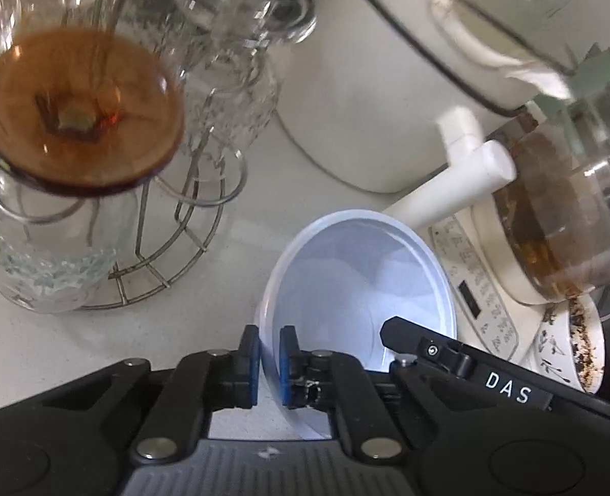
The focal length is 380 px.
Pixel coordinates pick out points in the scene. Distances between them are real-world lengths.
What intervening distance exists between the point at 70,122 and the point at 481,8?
0.195 metres

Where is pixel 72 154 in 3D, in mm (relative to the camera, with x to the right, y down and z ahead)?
(-53, -22, 74)

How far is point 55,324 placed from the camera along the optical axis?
0.168 meters

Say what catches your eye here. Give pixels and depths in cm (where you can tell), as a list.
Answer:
- small patterned plate (577, 344)
- amber glass lid (78, 109)
- wire rack (169, 241)
- translucent white plastic bowl (353, 282): 20.2 cm

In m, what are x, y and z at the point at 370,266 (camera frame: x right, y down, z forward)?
(0.035, 0.010, 0.201)

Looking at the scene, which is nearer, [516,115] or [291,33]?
[291,33]

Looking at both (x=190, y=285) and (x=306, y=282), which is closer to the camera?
(x=306, y=282)

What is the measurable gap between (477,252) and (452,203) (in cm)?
11.2

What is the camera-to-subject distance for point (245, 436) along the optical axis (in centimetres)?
19.8

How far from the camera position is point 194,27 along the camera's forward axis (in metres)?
0.133

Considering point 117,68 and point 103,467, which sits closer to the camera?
point 103,467

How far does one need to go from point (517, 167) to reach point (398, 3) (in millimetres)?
176

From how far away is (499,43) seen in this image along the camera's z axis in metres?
0.164

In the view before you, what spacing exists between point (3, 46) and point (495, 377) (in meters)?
0.203

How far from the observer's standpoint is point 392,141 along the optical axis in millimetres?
244

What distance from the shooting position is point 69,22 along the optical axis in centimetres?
8.9

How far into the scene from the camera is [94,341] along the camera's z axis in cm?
17.6

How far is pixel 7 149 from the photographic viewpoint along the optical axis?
64 millimetres
